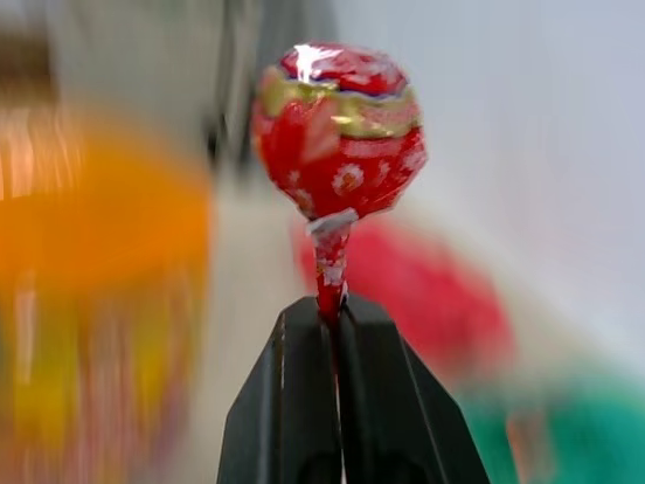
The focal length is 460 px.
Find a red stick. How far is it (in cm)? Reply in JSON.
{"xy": [339, 132], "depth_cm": 7.3}
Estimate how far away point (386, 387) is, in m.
0.067
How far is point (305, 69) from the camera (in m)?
0.079
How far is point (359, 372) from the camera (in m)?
0.069
